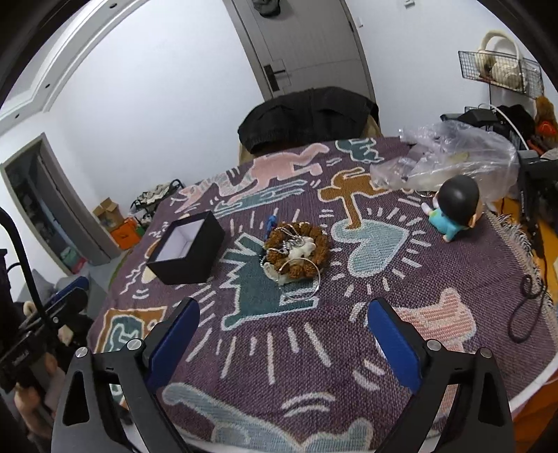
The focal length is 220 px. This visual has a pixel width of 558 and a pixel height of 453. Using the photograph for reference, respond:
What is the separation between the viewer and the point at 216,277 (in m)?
0.32

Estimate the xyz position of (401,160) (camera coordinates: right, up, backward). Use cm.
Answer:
(22.6, 15.1, -34.5)

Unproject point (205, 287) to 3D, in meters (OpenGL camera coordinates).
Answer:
(-0.119, -0.074, -0.314)

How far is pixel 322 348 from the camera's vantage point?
0.644 ft

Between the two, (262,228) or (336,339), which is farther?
(262,228)

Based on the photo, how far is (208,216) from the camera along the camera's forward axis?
355 millimetres

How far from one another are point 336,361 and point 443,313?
0.12m

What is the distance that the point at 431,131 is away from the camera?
0.31m

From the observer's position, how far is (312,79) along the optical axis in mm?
1315

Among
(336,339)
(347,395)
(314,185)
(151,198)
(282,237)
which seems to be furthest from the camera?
(151,198)

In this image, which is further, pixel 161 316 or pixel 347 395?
pixel 161 316

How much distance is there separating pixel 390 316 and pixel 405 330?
0.01 m

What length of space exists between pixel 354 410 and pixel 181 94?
2025 mm

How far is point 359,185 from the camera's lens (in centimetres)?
37.9

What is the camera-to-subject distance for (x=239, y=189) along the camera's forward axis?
1.756ft

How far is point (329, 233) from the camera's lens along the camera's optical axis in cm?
31.5

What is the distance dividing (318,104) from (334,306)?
667 millimetres

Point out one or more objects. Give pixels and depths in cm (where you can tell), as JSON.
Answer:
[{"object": "thin silver bangle", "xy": [302, 282]}, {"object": "clear plastic bag", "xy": [450, 157]}, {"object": "brown beaded bracelet", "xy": [298, 246]}, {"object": "small doll", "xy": [453, 206], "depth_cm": 19.0}]
